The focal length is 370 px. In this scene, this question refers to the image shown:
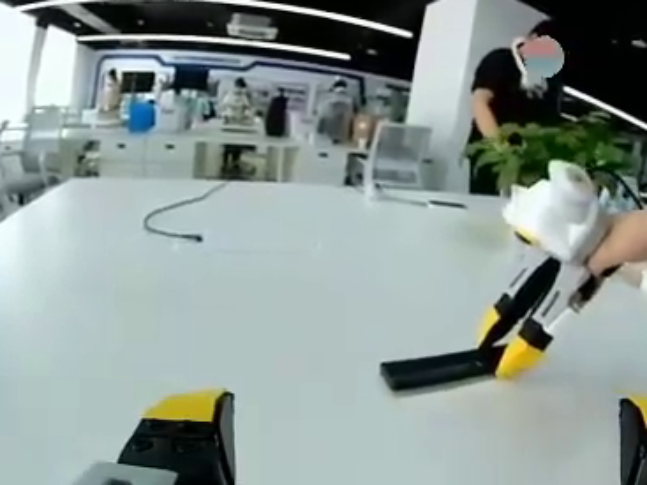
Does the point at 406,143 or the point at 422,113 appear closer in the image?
the point at 406,143

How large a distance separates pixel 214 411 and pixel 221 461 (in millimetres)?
19

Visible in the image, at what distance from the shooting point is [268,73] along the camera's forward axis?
479.9 centimetres

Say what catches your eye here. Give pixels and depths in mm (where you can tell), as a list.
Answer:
- potted green plant [547, 150]: 663 mm
- table [203, 288]: 463 mm
- black cable [168, 233]

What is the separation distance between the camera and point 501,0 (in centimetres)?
241.3

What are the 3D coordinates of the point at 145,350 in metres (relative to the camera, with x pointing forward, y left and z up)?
(0.327, 0.181, -0.103)

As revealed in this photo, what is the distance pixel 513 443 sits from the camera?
23.3 cm

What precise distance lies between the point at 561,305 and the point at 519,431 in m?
0.116

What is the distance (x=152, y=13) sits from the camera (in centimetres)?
405.8

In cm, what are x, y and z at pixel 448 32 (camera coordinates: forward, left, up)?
(278.9, -100.3, 186.0)

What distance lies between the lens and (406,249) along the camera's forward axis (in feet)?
2.183

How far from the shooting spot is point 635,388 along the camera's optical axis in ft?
0.866

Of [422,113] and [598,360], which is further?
[422,113]

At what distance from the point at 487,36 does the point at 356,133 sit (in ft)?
4.477

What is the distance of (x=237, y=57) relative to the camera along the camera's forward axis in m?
4.803

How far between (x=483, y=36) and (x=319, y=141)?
1605mm

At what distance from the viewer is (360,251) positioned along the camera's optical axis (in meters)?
0.643

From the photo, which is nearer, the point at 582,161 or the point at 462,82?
the point at 582,161
